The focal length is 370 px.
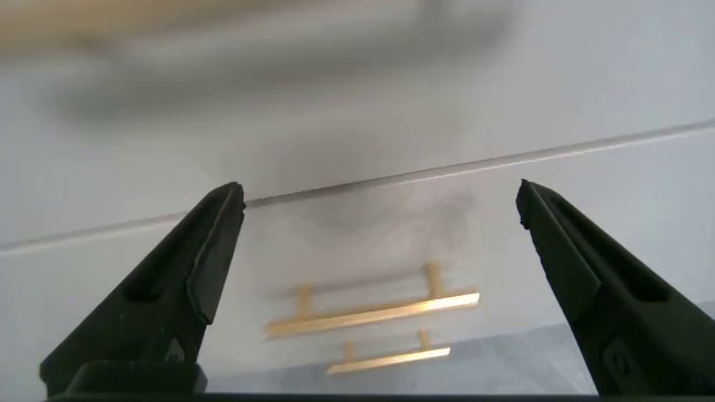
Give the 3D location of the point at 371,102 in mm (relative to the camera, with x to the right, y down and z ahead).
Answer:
(7, -44, 161)

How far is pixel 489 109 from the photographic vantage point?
0.170 meters

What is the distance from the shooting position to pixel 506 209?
0.826 feet

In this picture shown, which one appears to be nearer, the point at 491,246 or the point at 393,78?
the point at 393,78

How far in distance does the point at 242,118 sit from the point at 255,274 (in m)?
0.137

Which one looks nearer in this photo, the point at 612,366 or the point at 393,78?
the point at 612,366

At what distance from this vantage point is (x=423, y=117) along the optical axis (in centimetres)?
16.8

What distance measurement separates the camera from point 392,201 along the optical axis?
22.0cm

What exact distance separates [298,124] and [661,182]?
26.4 cm

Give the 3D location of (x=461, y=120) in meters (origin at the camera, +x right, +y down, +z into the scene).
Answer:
(0.050, -0.039, 0.173)

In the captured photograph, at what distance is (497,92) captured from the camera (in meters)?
0.162

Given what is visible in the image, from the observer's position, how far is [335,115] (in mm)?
165

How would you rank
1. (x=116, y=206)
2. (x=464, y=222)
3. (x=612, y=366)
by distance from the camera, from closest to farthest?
(x=612, y=366), (x=116, y=206), (x=464, y=222)

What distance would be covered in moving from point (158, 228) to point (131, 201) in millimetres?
25

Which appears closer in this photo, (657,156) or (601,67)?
(601,67)

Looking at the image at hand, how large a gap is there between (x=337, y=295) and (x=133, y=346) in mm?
258

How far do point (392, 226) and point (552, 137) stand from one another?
0.108 metres

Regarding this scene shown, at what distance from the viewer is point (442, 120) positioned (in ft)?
0.560

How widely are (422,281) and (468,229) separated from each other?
85 millimetres

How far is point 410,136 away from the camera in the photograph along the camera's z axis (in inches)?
6.95

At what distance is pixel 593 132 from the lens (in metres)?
0.197

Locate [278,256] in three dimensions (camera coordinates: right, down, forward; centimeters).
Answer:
(-5.3, 3.8, 25.3)

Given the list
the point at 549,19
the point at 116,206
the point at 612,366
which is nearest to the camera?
the point at 612,366
